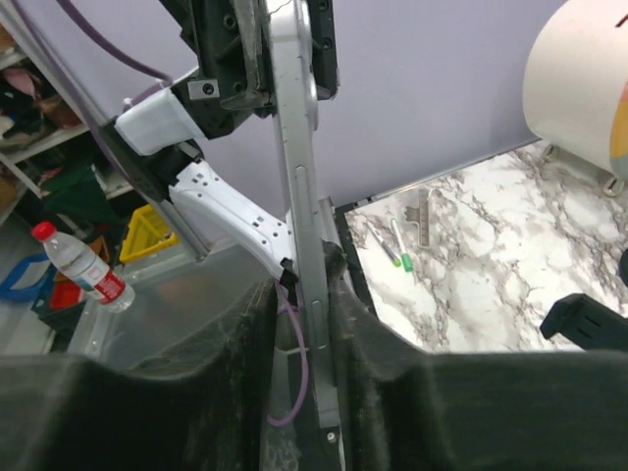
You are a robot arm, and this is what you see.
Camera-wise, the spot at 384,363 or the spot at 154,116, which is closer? The spot at 384,363 is closest.
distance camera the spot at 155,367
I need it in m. Looks like 0.07 meters.
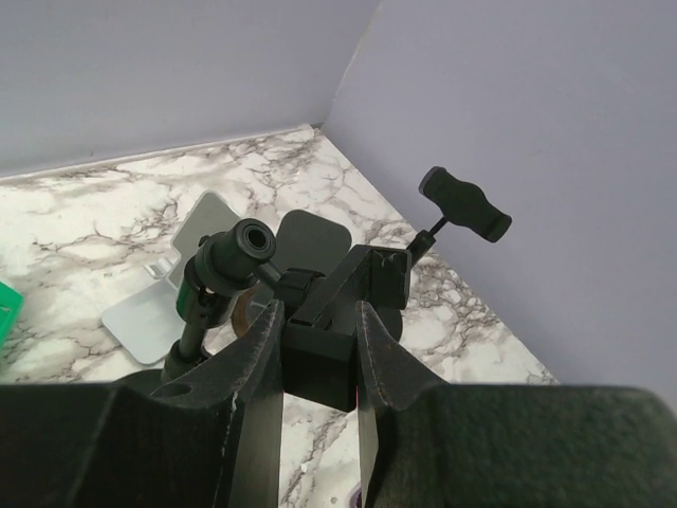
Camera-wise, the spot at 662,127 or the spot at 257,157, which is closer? The spot at 662,127 is closest.
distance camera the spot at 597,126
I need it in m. Looks like 0.48 meters.
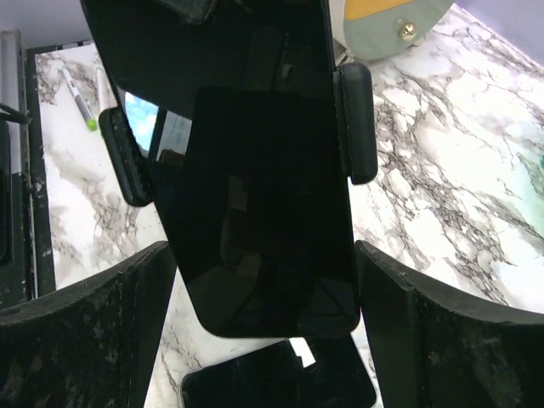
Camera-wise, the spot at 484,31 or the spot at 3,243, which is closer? The spot at 3,243 is closest.
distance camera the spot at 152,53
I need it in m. Looks like 0.10 meters.
